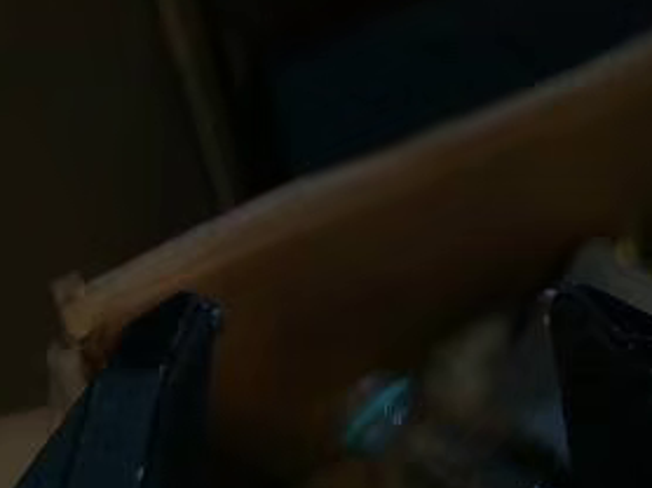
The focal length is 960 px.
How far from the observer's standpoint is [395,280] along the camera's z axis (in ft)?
1.055

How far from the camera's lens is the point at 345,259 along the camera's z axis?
30.1 cm

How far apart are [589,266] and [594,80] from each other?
0.083 meters

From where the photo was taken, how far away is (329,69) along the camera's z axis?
0.366 m

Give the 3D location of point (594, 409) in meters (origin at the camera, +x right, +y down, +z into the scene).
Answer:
(0.028, 0.017, 0.100)

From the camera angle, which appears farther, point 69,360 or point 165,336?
point 69,360

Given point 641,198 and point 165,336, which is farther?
point 641,198

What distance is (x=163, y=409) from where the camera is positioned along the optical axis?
8.3cm

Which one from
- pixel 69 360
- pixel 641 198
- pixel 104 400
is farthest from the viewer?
pixel 641 198

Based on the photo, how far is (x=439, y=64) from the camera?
1.207ft

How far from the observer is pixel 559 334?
11.9 cm

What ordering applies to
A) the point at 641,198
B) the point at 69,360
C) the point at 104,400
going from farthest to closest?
the point at 641,198 → the point at 69,360 → the point at 104,400

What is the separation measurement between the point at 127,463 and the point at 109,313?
0.192 metres

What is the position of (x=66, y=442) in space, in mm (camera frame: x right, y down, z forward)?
(-22, 16, 81)

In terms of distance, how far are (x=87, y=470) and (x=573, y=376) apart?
0.056 meters

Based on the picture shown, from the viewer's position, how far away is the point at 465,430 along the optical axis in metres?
0.343

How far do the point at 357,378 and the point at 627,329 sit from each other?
0.263m

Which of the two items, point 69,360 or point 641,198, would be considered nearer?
point 69,360

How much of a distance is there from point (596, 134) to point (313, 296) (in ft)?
0.352

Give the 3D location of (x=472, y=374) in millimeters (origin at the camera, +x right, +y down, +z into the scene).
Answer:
(54, 47, 355)

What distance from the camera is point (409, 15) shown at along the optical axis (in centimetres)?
35.9

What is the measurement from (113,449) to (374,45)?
30.1 centimetres

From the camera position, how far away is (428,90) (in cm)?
37.2
